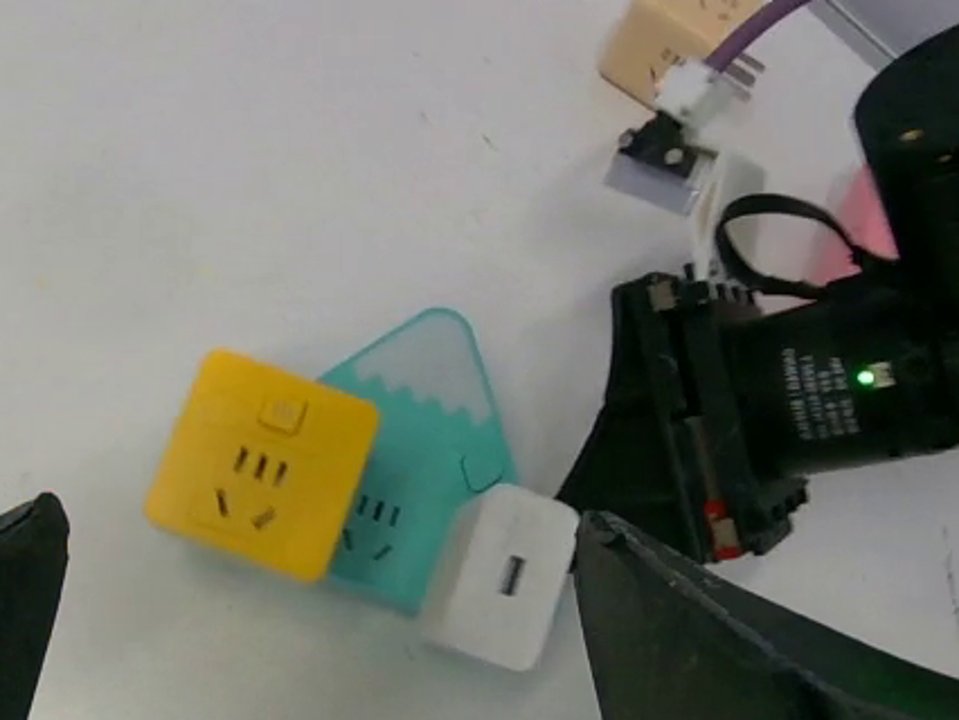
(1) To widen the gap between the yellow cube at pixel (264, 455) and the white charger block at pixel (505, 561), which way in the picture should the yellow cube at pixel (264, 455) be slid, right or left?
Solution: left
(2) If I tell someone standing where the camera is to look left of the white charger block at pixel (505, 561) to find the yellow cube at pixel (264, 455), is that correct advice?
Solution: yes
